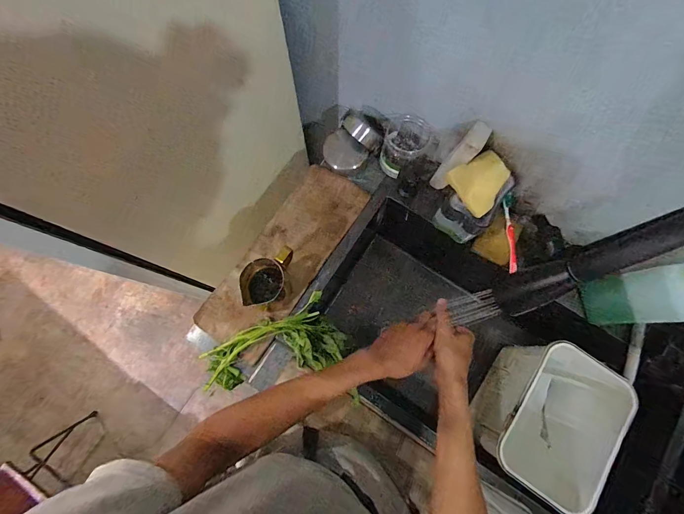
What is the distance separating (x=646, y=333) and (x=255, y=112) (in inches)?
34.02

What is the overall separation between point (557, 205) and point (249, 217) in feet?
2.269

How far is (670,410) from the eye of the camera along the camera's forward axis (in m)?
0.614

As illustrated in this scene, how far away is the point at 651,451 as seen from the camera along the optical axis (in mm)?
612

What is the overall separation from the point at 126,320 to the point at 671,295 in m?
1.753

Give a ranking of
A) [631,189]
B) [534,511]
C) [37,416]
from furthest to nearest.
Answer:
[37,416] > [534,511] > [631,189]

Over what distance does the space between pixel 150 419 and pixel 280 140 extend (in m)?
1.298

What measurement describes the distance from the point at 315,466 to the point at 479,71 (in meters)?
0.610

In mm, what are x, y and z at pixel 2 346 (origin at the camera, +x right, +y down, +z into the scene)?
(-1490, 391, 1429)

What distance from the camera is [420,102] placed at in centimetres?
59.5

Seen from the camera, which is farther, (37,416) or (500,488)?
(37,416)

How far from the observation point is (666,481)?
58.9 cm

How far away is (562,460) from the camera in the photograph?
0.653 m

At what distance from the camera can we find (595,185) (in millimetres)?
529

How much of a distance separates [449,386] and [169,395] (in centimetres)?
133.8

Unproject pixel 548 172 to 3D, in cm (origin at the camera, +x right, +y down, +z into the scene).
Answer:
(36.7, -15.0, 57.8)

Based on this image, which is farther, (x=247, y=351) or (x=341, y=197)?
(x=341, y=197)

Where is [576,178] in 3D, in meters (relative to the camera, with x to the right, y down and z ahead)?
(0.394, -0.132, 0.546)

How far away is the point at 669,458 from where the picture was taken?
601mm

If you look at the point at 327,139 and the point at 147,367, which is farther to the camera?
the point at 147,367

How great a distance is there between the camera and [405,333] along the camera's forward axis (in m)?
0.547

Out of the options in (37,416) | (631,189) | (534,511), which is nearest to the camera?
(631,189)

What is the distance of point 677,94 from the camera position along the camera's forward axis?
1.207 ft
